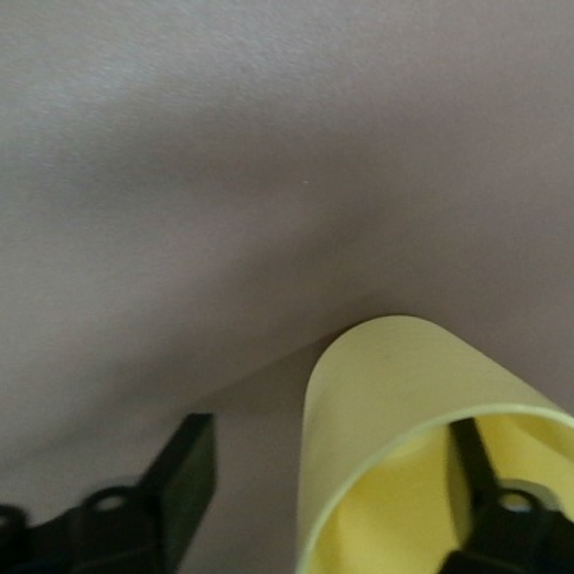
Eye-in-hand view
(1) Find the gripper displacement, left-right and up-down in the camera view, that aligns it with the smooth bright yellow plastic cup located at [402, 433]. (Unit: cm)
Solution: 1.7 right and 2.3 up
(2) what depth is the smooth bright yellow plastic cup located at [402, 433] at
(Unit: cm)
Solution: 11.8
